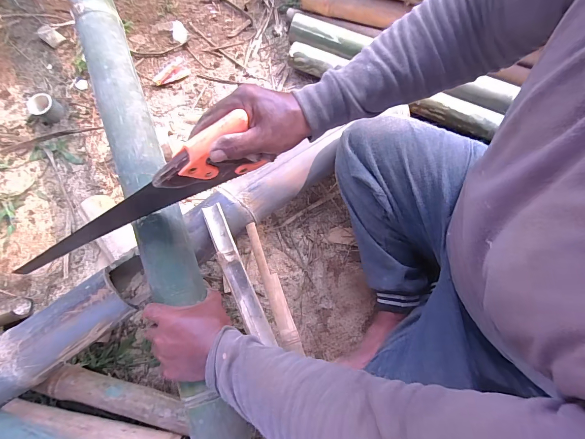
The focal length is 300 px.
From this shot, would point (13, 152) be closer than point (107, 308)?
No

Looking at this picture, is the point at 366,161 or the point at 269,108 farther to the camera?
the point at 366,161

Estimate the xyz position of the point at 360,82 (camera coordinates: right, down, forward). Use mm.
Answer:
(72, -145, 320)

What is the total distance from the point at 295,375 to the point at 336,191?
1.529 ft

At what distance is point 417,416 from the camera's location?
19.2 centimetres

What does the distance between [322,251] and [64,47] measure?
0.90 metres

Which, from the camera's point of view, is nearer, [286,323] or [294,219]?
[286,323]

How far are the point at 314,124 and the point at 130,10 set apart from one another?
86.4cm

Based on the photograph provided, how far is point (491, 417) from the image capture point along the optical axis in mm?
168

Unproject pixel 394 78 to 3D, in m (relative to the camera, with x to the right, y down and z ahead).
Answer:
(0.107, -0.149, 0.319)

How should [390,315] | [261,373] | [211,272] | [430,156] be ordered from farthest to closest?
[211,272] > [390,315] > [430,156] > [261,373]

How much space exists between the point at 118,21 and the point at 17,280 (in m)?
0.60

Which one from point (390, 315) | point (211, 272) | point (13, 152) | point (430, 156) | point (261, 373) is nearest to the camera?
point (261, 373)

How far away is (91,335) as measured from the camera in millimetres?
500

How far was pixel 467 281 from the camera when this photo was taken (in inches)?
13.32

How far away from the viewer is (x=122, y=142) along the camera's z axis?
479 mm

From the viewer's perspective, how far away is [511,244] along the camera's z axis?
0.714 ft

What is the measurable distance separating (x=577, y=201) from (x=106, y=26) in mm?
696

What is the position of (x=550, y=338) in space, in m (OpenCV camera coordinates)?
(0.142, 0.065, 0.165)

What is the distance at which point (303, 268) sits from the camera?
649 mm

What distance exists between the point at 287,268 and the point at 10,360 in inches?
18.58

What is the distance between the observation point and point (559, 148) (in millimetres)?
193

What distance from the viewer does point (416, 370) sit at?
406mm
